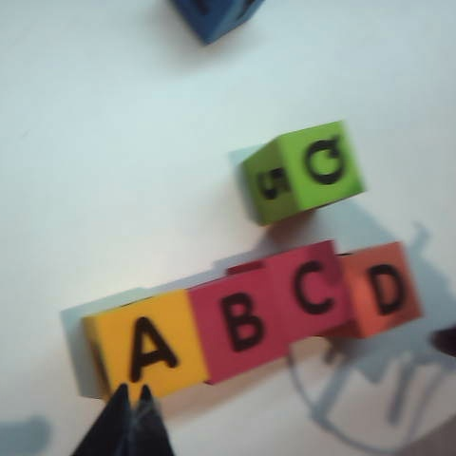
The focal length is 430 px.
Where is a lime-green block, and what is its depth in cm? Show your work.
Pixel: (302, 172)
Endpoints: (243, 190), (353, 153)
Apparent size = sqrt((353 - 243)**2 + (190 - 153)**2) = 116 px
Physical size ~ 7.6 cm
Distance from the camera = focal length * physical size / apparent size = 430 * 7.6 / 116 = 28.2 cm
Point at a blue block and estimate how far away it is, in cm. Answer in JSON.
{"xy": [214, 14], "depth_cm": 29.1}
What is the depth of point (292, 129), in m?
0.33
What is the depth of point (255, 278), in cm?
24.5
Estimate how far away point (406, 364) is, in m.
0.33
